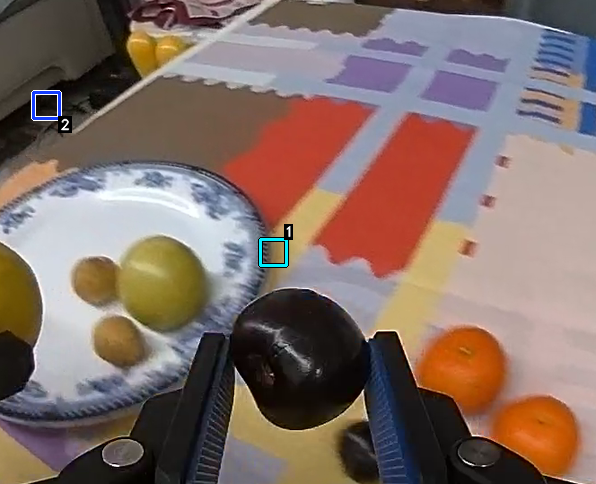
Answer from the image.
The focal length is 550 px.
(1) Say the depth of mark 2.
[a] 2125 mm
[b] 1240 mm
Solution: a
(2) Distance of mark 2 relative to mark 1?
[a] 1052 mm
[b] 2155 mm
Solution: b
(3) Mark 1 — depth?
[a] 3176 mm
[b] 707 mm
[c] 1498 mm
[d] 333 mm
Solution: d
